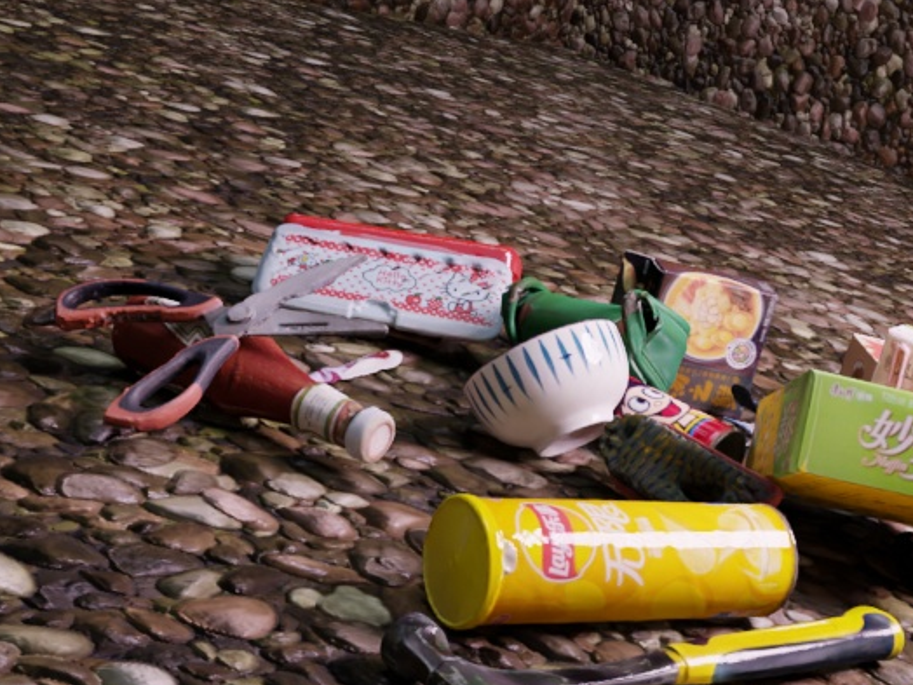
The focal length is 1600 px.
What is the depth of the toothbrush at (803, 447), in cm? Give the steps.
Edges: (811, 370), (811, 504)
Real size parallel to the image plane ≈ 10.5 cm
Size in the image = 504 - 370 = 134 px
Depth = focal length × real size / size in the image = 1600 × 10.5 / 134 = 125.4 cm
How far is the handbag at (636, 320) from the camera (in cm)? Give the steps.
Edges: (505, 292), (686, 351)
Real size parallel to the image plane ≈ 14.7 cm
Size in the image = √((686 - 505)² + (351 - 292)²) = 190 px
Depth = focal length × real size / size in the image = 1600 × 14.7 / 190 = 123.8 cm
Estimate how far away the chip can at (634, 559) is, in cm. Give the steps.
Edges: (423, 559), (797, 559)
Real size parallel to the image plane ≈ 21.0 cm
Size in the image = 797 - 423 = 374 px
Depth = focal length × real size / size in the image = 1600 × 21.0 / 374 = 89.8 cm
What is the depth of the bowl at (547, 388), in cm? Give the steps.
Edges: (479, 424), (627, 356)
Real size parallel to the image plane ≈ 11.4 cm
Size in the image = √((627 - 479)² + (424 - 356)²) = 163 px
Depth = focal length × real size / size in the image = 1600 × 11.4 / 163 = 111.9 cm
